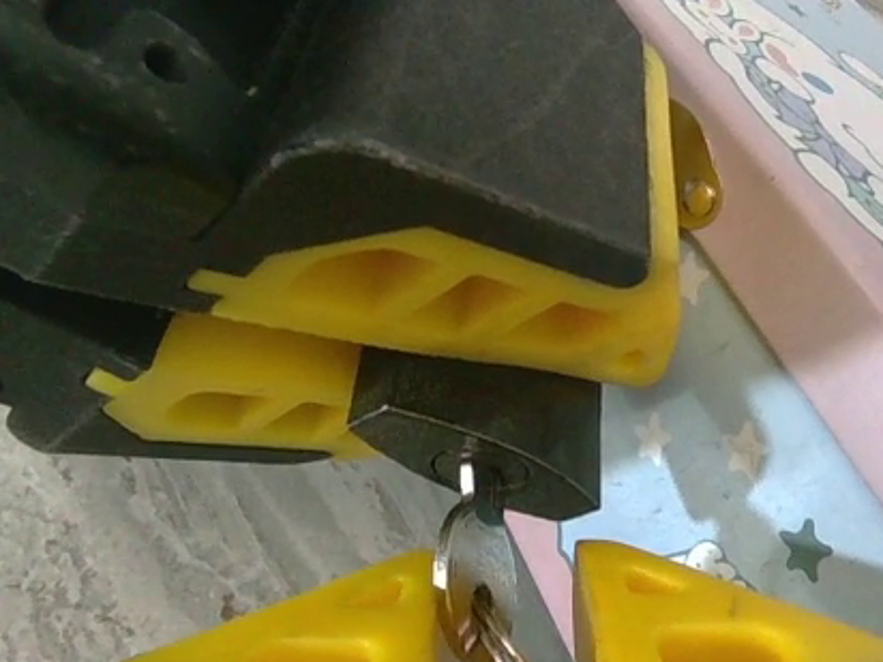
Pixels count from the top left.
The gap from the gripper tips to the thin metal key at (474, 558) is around 1.1 cm.
